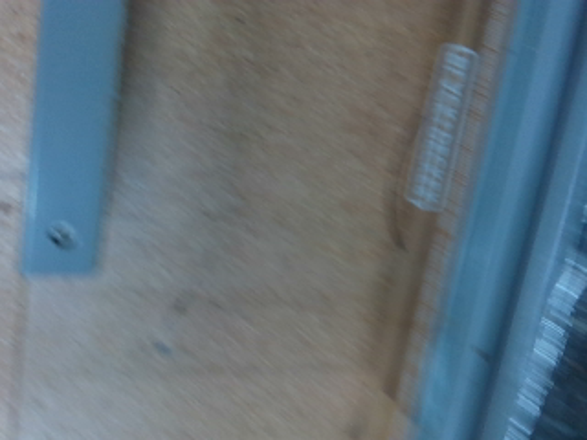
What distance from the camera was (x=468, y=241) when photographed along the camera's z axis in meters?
0.22

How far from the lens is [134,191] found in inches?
9.40

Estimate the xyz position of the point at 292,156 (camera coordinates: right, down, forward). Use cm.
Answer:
(-0.4, -2.8, 25.7)

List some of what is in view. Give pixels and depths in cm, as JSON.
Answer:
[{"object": "grey-blue bar", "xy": [74, 129], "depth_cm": 16.6}, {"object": "table", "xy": [257, 239], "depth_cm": 26.2}]

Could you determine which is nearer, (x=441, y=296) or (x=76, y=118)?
(x=76, y=118)

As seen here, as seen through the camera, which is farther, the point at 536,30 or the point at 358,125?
the point at 358,125

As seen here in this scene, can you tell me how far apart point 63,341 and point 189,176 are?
90 mm

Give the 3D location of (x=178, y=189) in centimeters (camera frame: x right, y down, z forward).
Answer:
(-5.4, -1.2, 24.4)

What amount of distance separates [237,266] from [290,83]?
0.09 metres

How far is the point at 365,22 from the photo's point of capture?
0.25 metres

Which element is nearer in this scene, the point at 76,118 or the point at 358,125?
the point at 76,118

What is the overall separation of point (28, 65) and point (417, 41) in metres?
0.17

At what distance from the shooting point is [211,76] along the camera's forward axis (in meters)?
0.24

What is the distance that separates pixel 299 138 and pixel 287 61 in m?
0.03

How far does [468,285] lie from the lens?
0.736ft

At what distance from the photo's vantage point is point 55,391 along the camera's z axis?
0.25m

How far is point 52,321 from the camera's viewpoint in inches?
9.52

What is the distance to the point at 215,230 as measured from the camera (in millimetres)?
254
